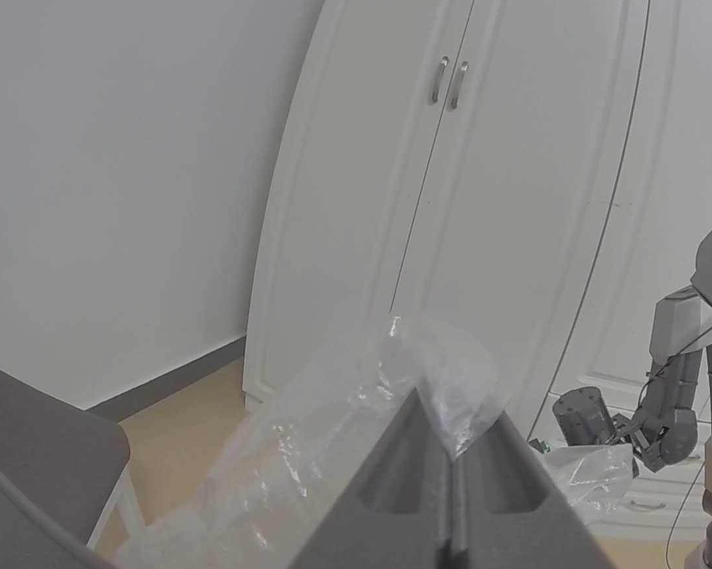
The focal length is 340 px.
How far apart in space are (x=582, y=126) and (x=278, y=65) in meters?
0.899

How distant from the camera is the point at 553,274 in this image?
0.617 metres

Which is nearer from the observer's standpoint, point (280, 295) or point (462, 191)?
point (462, 191)

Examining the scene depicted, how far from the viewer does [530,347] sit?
0.673 metres

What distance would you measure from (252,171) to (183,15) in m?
0.516

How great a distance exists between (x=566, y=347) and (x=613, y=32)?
702 millimetres

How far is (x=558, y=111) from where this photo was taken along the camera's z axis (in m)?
0.532

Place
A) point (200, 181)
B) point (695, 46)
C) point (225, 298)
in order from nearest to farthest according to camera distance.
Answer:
1. point (695, 46)
2. point (200, 181)
3. point (225, 298)

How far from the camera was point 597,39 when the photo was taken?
45.2cm

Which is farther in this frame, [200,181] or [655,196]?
[200,181]

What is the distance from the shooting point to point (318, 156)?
785 mm

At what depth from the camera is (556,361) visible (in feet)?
2.149

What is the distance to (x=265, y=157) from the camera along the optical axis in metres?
1.085

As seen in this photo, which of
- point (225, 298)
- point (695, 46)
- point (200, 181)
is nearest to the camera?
point (695, 46)

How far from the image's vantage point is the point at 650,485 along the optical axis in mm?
616

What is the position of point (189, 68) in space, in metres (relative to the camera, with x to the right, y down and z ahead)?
(-0.436, -0.486, 0.701)

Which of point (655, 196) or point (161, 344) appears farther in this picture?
point (161, 344)

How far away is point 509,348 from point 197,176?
0.900m

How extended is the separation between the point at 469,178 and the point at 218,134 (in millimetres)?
696

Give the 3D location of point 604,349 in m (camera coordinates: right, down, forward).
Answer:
(0.513, 0.166, 0.605)

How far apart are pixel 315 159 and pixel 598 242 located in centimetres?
67.0

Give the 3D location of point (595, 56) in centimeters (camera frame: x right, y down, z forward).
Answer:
(47.4, -45.7, 46.5)

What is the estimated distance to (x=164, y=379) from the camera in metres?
1.040
